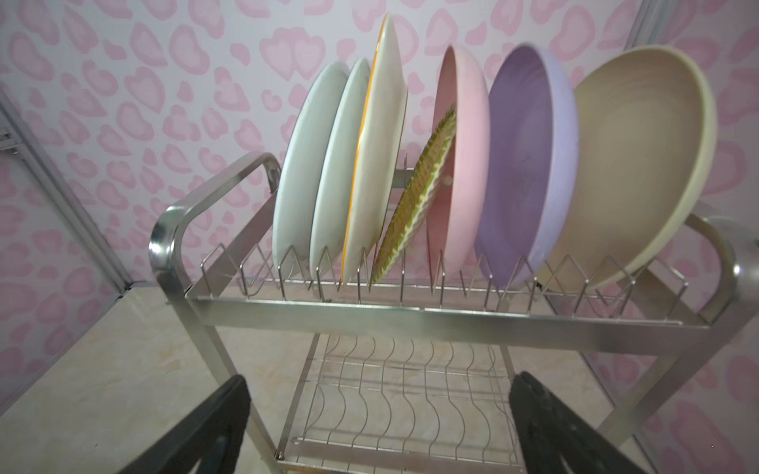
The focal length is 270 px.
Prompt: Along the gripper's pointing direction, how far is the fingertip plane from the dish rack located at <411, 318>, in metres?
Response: 0.085 metres

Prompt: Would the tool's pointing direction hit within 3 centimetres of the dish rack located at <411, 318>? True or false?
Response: false

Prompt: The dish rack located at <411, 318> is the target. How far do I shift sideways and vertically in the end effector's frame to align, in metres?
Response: 0.024 metres to the right, 0.047 metres down

